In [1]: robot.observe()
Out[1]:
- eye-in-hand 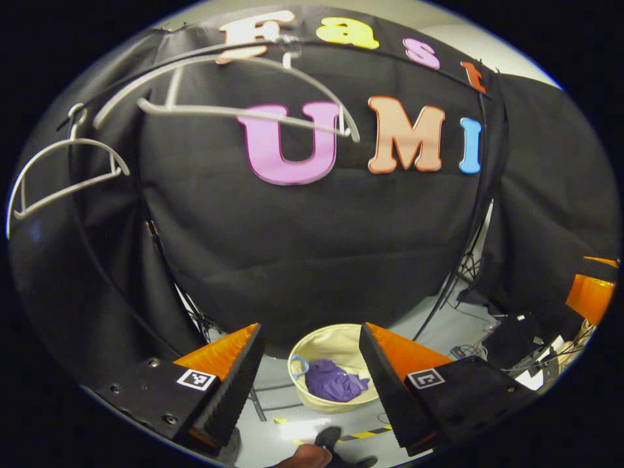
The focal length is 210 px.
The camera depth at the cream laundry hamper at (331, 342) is 65 centimetres.
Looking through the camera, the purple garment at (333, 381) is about 60 centimetres away.
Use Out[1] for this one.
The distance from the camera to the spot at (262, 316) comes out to 75 centimetres.
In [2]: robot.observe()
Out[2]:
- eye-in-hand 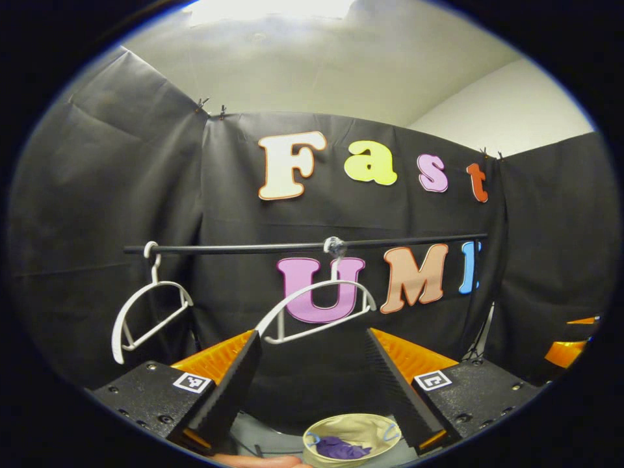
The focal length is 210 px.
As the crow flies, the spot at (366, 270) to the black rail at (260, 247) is 49 centimetres.
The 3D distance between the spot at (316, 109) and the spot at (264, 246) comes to 243 centimetres.
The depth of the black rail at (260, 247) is 35 centimetres.
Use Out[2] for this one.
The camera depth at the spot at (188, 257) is 60 centimetres.
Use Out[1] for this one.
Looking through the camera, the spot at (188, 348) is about 57 centimetres away.
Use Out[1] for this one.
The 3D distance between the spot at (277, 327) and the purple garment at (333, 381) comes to 36 centimetres.
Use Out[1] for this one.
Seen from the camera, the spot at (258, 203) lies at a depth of 60 centimetres.
